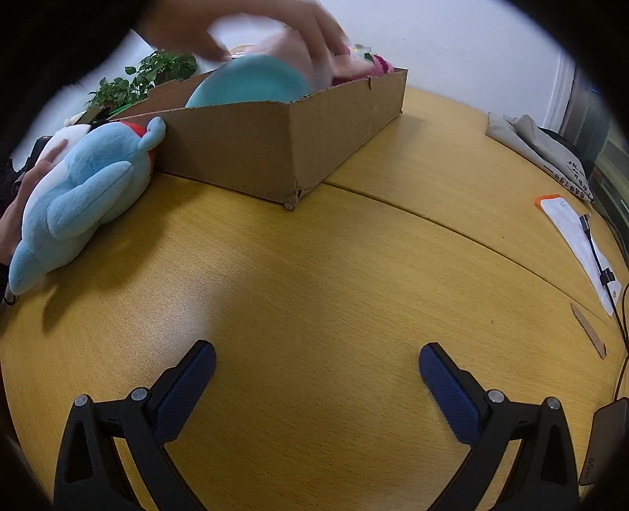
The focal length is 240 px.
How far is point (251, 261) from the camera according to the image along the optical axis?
0.500 ft

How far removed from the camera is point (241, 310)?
13.2 cm

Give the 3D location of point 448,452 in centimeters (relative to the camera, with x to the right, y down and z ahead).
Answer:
(6.6, 9.1, 8.1)

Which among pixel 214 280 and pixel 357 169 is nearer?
pixel 214 280

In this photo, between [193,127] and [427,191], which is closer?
[193,127]

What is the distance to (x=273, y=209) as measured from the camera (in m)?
0.184

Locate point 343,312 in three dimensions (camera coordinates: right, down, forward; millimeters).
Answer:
(15, 23, 131)

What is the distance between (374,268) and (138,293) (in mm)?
164

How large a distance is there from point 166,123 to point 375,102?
9.01 inches

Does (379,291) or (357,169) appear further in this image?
(357,169)

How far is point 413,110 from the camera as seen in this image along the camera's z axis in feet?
1.283

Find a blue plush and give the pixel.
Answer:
(79,188)

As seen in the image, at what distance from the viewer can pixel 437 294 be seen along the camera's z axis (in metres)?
0.137

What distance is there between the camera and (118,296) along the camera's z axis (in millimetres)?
134

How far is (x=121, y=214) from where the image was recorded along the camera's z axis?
0.191 meters

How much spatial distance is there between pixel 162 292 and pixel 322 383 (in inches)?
4.59

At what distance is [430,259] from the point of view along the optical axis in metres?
0.153

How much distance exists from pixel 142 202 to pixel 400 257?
0.254 meters
